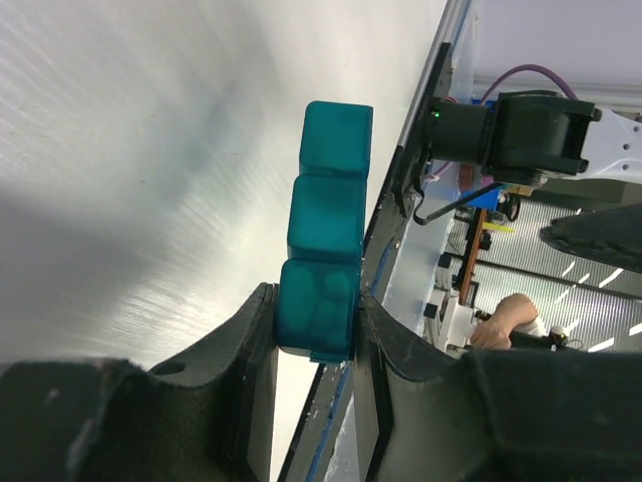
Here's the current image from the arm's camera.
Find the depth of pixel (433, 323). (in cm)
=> 89.7
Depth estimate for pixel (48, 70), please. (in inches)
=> 3.5
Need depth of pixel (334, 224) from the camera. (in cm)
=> 11.9
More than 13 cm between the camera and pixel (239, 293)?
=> yes
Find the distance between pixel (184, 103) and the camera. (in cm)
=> 12.8
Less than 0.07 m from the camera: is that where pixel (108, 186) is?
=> no
